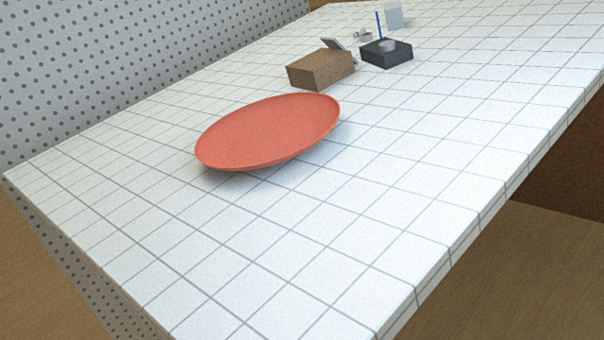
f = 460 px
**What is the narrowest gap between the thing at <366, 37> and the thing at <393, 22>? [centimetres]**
4.1 cm

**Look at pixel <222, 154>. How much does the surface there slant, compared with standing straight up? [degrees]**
69°

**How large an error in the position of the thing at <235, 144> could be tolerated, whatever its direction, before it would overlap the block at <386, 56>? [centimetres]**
16.0 cm

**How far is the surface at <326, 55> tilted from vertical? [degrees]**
90°

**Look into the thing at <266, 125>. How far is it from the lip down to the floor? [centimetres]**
2.6 cm

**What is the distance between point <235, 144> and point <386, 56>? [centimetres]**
32.5 cm

